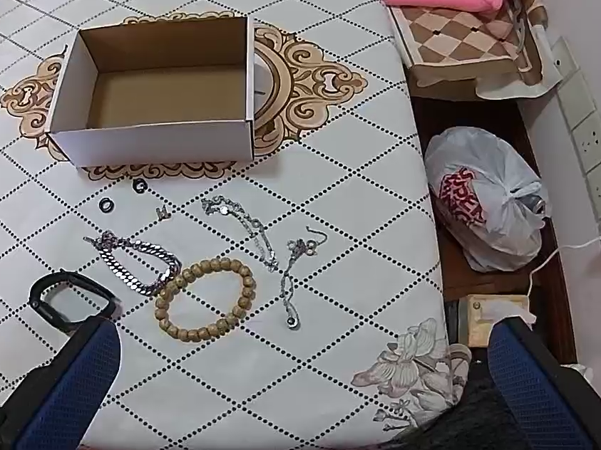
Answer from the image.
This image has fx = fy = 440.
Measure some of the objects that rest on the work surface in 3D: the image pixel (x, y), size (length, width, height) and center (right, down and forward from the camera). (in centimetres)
- white cardboard box: [168, 91]; [18.8, 13.8, 7.0]; [-13.7, -12.4, 38.1] cm

